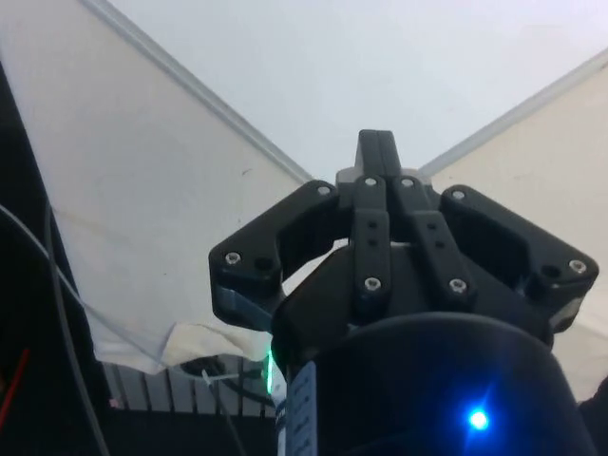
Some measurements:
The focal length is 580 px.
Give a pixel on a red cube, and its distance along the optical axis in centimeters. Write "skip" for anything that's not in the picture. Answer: skip
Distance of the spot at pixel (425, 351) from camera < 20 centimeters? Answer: Yep
